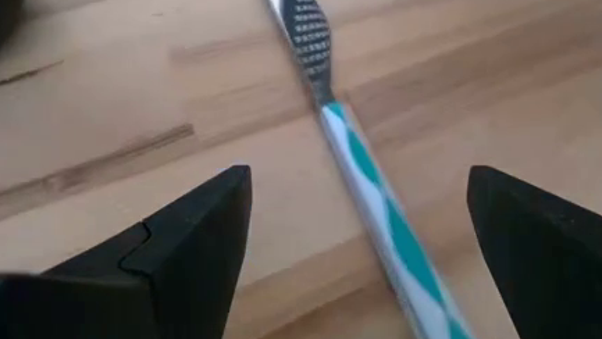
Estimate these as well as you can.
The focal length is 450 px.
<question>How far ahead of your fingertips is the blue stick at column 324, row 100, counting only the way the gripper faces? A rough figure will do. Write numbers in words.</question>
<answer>Four centimetres.</answer>
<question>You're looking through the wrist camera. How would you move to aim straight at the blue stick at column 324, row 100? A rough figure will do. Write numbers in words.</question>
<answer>One centimetre to the left, one centimetre up.</answer>
